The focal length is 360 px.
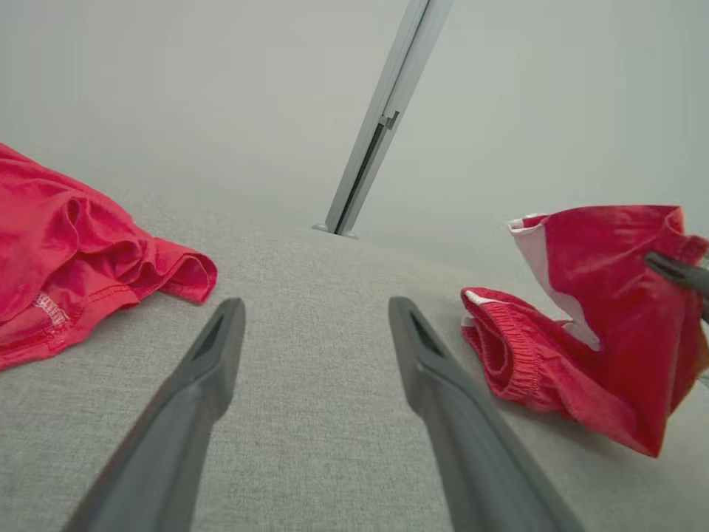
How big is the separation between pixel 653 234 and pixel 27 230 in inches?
16.15

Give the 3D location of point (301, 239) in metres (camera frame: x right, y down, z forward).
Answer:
(-0.061, -0.031, 0.419)

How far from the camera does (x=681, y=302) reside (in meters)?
0.240

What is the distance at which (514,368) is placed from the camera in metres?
0.264

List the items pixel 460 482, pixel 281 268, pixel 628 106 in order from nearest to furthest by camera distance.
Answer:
pixel 460 482
pixel 281 268
pixel 628 106

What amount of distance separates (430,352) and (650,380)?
25.9 centimetres

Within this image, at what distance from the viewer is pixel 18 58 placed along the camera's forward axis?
1.721 feet

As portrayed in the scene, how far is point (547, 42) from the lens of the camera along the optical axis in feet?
2.251

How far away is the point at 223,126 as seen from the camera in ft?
2.130

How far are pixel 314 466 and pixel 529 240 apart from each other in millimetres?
241

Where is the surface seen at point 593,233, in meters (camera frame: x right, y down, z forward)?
(0.174, -0.024, 0.277)

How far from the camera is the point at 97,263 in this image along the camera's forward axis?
21.7 cm

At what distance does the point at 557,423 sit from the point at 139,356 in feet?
1.007

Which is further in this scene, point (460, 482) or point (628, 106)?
point (628, 106)

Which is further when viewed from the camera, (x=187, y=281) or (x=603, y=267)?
(x=603, y=267)

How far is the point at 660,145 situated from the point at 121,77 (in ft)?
3.615

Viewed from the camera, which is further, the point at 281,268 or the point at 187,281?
the point at 281,268

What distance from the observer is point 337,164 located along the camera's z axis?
73.1 centimetres

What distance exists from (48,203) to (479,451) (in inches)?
11.97

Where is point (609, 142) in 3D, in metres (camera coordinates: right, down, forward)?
(0.548, -0.265, 0.823)

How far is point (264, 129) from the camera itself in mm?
667

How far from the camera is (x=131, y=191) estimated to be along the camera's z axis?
1.211 ft

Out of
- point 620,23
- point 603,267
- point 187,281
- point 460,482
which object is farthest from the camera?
point 620,23
